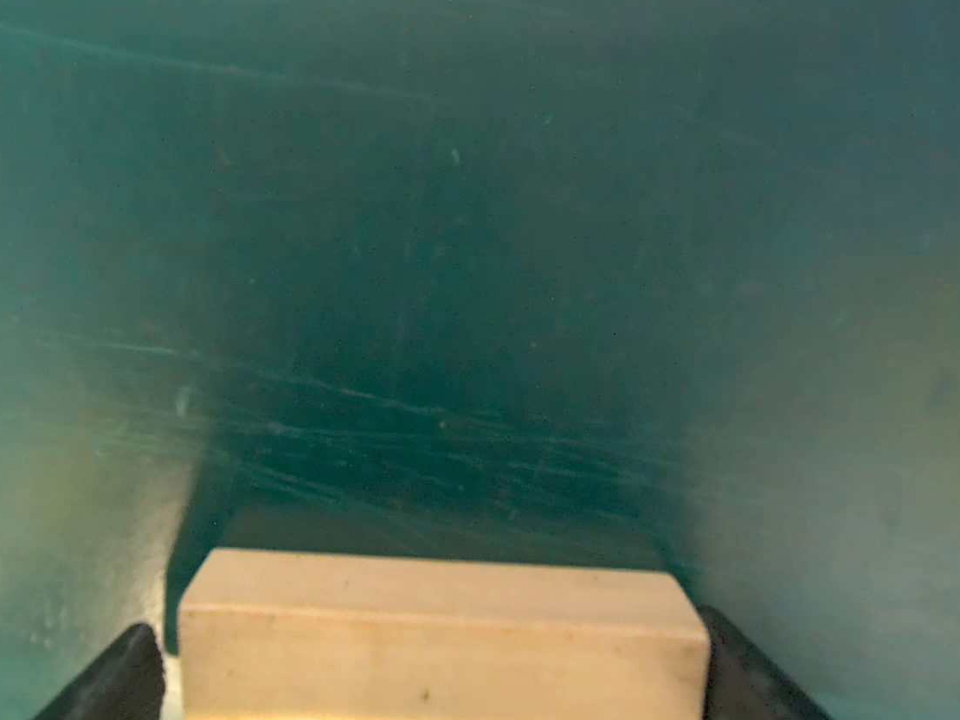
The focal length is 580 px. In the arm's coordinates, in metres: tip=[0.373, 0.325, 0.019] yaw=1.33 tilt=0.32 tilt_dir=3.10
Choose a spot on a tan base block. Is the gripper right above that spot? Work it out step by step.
Tan base block: at (440, 669)
Where the gripper would land: (403, 654)
Offset right in the image ≈ 0.006 m
Offset up in the image ≈ 0.007 m, ignoring height (the point only appears below the landing spot because of the viewpoint)
Image right, in the arm's axes = (cos(yaw), sin(yaw)) = (cos(1.33), sin(1.33)) = (0.238, 0.971)
Image up, in the arm's axes = (-sin(yaw), cos(yaw)) = (-0.971, 0.238)
Move = offset right × image right + offset up × image up = 0.006 × (0.238, 0.971) + 0.007 × (-0.971, 0.238) = (-0.005, 0.007) m
New position = tip + move = (0.373, 0.325) + (-0.005, 0.007) = (0.368, 0.332) m
Distance to move = √((-0.005)² + 0.007²) = 0.009 m
Lined up (within 0.02 m)? 0.009 < 0.02, so yes
